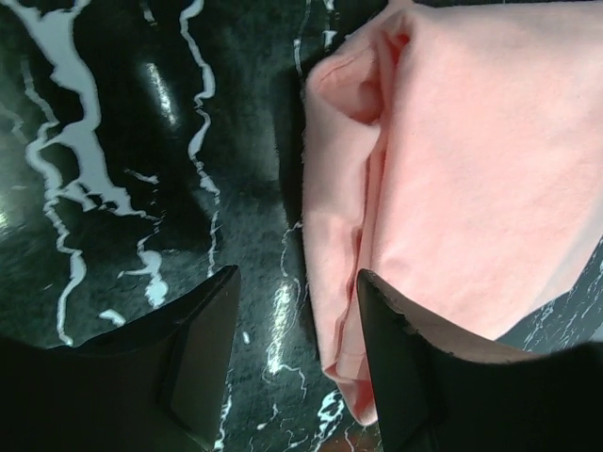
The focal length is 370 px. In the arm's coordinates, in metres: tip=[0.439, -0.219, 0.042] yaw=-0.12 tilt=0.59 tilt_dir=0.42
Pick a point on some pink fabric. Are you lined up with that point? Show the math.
Pink fabric: pixel (453, 179)
Spot straight below the gripper: (269, 243)
Gap right in the picture ≈ 0.075 m
Gap up in the picture ≈ 0.030 m
Picture right, in the arm's axes = (cos(yaw), sin(yaw)) = (cos(-0.12), sin(-0.12)) = (0.993, -0.120)
Picture up, in the arm's axes = (-sin(yaw), cos(yaw)) = (0.120, 0.993)
Move = gap right × picture right + gap up × picture up = 0.075 × (0.993, -0.120) + 0.030 × (0.120, 0.993) = (0.078, 0.021) m
Goal = tip + move = (0.439, -0.219) + (0.078, 0.021) = (0.517, -0.198) m
Length of the move = √(0.078² + 0.021²) = 0.081 m
Lined up (within 0.02 m)? 0.081 ≥ 0.02, so no
